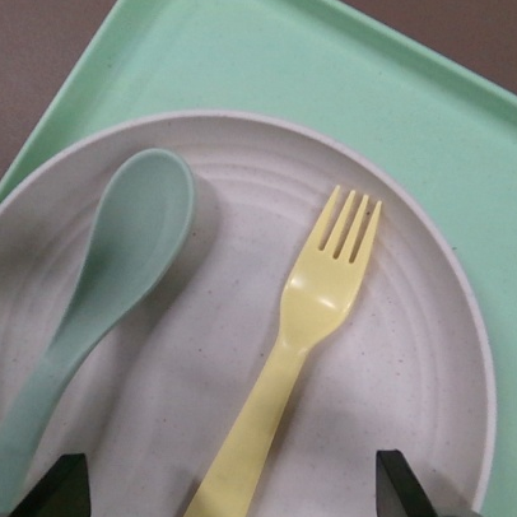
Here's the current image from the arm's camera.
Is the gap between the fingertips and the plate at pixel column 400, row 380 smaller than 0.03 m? nope
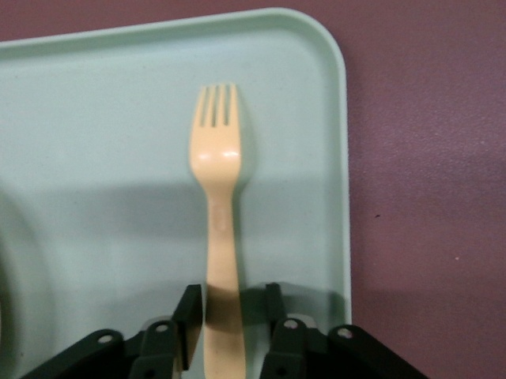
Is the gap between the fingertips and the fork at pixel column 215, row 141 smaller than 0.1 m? yep
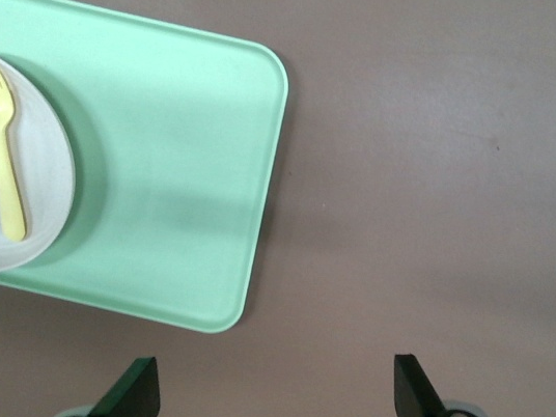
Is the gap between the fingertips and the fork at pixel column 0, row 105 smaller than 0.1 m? nope
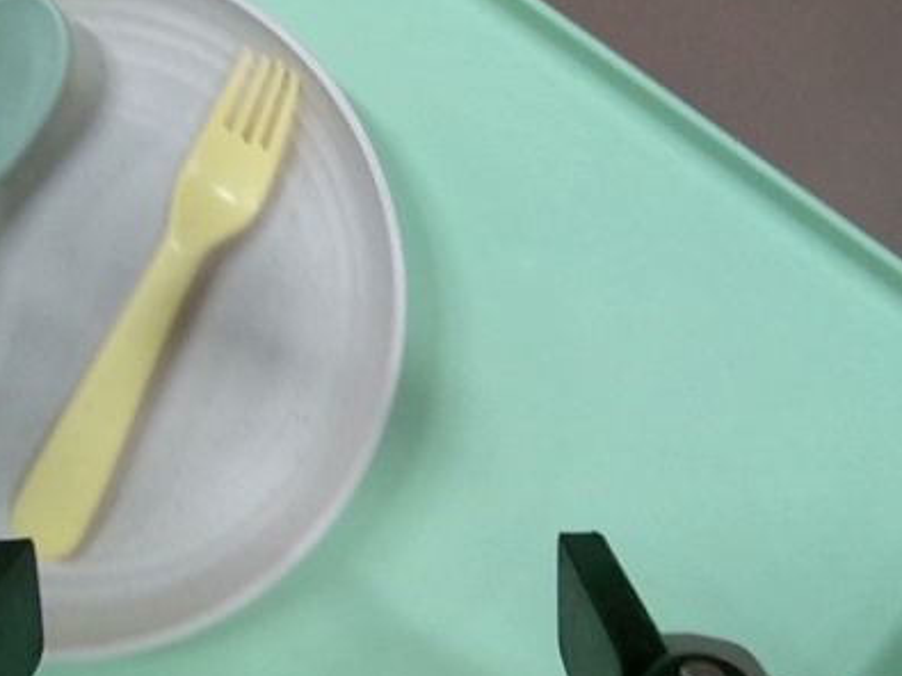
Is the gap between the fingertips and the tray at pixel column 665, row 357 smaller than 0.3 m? yep
